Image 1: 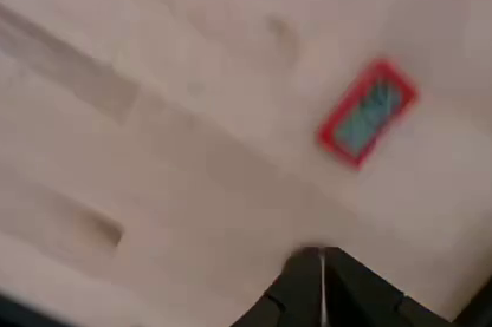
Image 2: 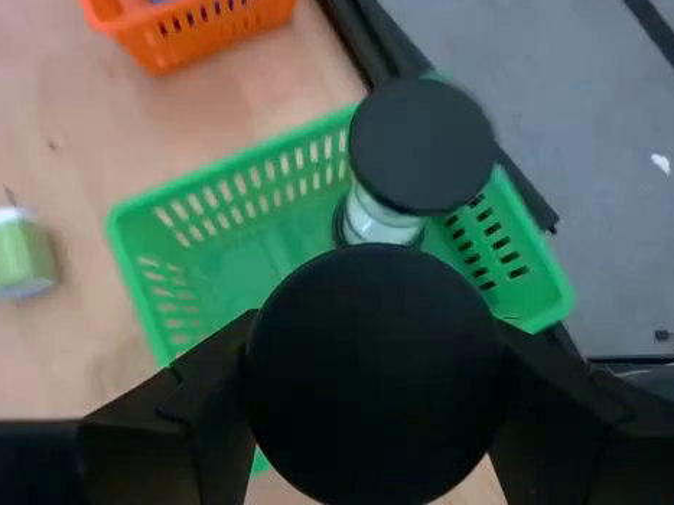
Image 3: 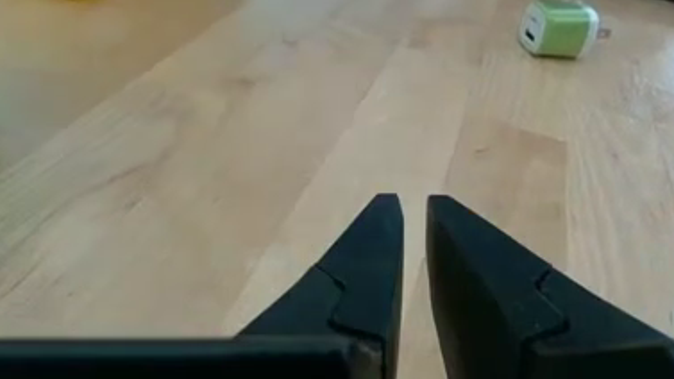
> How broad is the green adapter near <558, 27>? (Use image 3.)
Looks like 1.3 inches.
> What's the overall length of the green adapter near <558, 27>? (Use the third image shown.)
It's 2.0 inches long.
